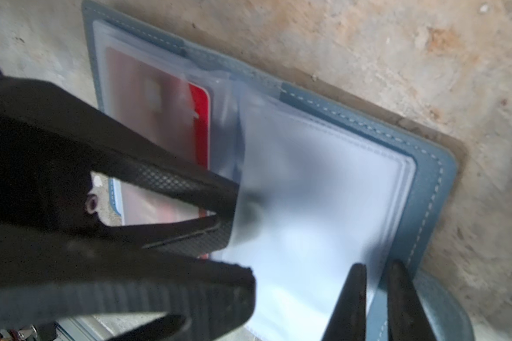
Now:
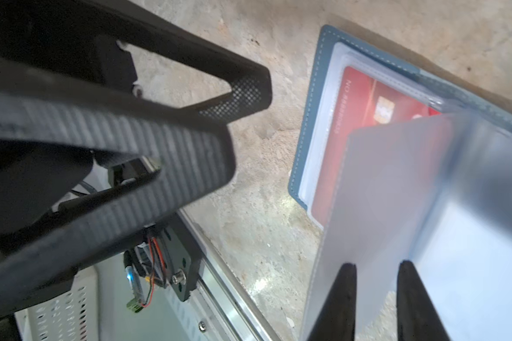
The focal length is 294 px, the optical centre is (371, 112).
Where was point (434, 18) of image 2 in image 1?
out of view
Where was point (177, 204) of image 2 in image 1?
moved
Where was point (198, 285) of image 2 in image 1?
[57, 331]
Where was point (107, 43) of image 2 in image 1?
moved
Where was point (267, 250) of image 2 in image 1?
hidden
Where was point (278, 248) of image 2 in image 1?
hidden
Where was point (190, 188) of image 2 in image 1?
moved
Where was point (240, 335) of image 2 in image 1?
out of view
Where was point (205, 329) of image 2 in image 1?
out of view
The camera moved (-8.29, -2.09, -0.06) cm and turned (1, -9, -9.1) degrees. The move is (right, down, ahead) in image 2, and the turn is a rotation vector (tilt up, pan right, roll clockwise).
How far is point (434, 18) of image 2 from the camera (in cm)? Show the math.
Same point in image 1: out of view, so can't triangulate
Depth by eye ≈ 12.5 cm
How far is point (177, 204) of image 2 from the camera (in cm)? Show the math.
Same point in image 1: it moved, so can't triangulate
Depth by eye ≈ 7.0 cm
